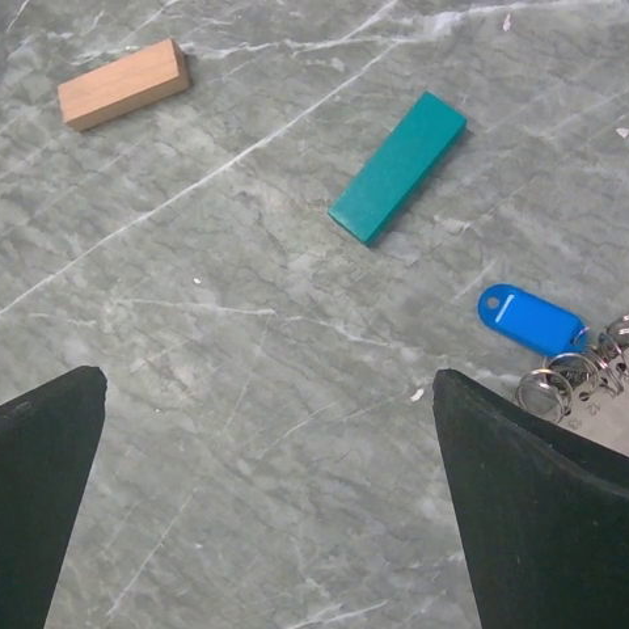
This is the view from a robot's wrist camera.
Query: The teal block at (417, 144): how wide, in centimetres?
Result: Around 2.6 cm, I'd say.
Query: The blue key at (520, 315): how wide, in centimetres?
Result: Around 2.2 cm, I'd say.
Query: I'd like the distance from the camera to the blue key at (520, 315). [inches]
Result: Close to 10.2 in.
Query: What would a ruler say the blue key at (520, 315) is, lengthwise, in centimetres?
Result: Estimated 4.9 cm.
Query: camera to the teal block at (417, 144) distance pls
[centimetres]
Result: I'd say 27.1 cm.
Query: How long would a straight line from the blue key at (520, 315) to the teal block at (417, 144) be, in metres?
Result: Close to 0.093 m.
